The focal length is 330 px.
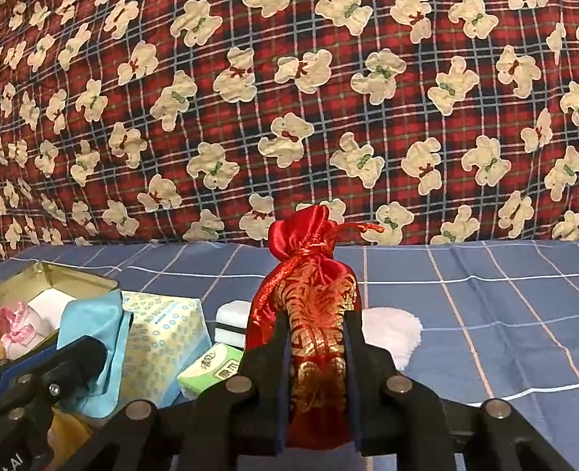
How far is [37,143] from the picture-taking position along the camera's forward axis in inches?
18.53

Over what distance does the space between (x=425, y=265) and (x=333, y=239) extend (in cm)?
27.6

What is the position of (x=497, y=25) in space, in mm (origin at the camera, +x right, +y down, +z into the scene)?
(278, -291, 313)

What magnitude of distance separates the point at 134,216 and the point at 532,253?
24.19 inches

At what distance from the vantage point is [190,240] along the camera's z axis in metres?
0.51

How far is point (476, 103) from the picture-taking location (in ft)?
1.19

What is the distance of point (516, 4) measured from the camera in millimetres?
290

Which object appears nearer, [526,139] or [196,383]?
[196,383]

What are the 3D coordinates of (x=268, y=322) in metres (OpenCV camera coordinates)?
(-0.008, 0.033, 0.120)

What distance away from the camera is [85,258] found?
489 mm

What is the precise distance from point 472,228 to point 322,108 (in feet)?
0.90

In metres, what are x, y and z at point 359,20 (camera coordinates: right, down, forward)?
(0.085, -0.275, 0.348)

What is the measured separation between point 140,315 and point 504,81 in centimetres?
50.1

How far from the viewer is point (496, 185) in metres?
0.40

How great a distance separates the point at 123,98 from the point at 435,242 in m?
0.51

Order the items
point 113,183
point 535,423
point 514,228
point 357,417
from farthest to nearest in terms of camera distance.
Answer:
point 113,183
point 514,228
point 535,423
point 357,417

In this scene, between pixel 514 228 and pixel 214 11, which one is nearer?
pixel 214 11

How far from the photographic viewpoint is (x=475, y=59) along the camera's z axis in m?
0.34

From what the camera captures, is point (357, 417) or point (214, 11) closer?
point (357, 417)

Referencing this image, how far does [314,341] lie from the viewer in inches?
3.78

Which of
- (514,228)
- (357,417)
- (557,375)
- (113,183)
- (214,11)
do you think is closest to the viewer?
(357,417)

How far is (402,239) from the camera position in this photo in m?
0.46

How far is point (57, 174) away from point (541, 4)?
836 mm
